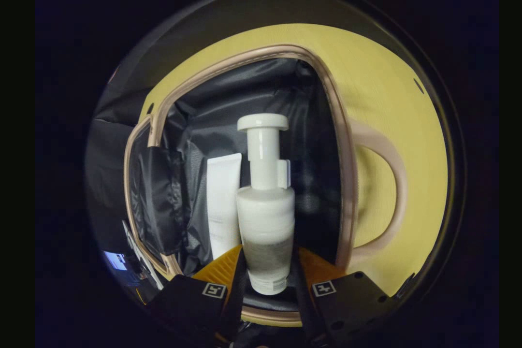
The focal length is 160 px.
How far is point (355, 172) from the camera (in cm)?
9.1
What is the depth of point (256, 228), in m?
0.097
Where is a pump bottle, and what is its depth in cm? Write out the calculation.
Position in the image: (266, 227)
Edges: (236, 204), (294, 204)
Size in the image = 294 − 236 = 58 px
Real size ≈ 3.7 cm
Distance = focal length × real size / size in the image = 160 × 3.7 / 58 = 10.2 cm
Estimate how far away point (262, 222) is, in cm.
9.5
